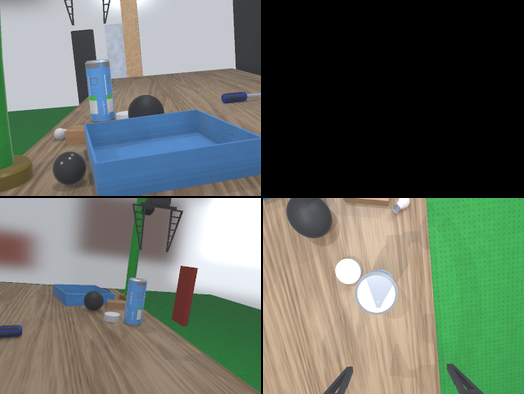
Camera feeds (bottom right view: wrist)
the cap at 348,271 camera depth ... 29 centimeters
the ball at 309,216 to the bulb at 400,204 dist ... 15 centimeters
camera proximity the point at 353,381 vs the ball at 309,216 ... the ball at 309,216
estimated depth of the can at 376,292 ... 19 centimeters
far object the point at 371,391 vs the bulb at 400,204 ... the point at 371,391
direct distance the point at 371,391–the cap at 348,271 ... 28 centimeters
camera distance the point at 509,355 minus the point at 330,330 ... 80 centimeters
